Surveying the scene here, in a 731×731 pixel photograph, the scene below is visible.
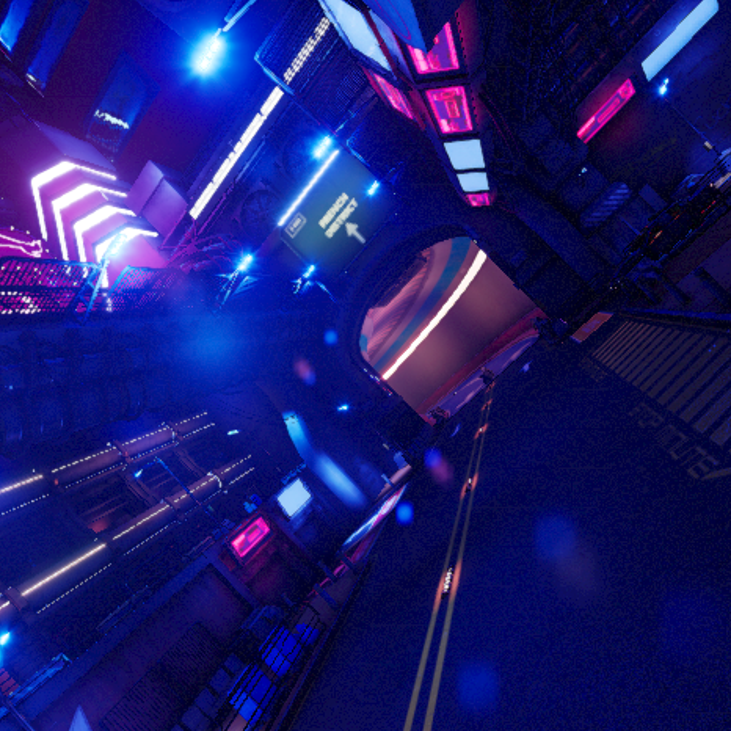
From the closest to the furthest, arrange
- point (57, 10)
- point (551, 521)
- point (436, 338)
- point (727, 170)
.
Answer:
1. point (551, 521)
2. point (727, 170)
3. point (57, 10)
4. point (436, 338)

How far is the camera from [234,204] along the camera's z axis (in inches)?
1623

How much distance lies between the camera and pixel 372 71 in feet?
48.0

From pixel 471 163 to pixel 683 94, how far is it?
56.3 ft

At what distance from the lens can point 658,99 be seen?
102ft

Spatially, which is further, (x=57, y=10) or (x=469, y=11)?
(x=57, y=10)

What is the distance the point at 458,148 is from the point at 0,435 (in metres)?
18.5

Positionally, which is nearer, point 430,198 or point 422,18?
point 422,18

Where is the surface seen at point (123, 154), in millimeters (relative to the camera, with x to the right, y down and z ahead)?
(-23229, -19902, 50139)

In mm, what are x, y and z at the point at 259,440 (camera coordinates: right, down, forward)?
(-8115, 5858, 38028)

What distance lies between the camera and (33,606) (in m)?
19.9

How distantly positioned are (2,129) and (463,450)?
45.2 m

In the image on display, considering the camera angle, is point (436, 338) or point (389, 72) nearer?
point (389, 72)

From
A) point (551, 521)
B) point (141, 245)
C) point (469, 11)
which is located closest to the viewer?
point (551, 521)

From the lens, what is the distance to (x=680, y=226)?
67.9 ft

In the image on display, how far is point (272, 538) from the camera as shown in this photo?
2478cm

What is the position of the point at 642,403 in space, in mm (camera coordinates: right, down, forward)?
(5998, 881, 10879)

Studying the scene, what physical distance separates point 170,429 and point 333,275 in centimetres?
1549

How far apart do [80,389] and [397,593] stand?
40.5ft

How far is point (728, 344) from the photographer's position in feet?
32.9

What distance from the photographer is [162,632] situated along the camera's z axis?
57.3ft

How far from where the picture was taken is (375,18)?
11770 mm

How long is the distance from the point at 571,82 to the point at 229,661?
35.2 meters
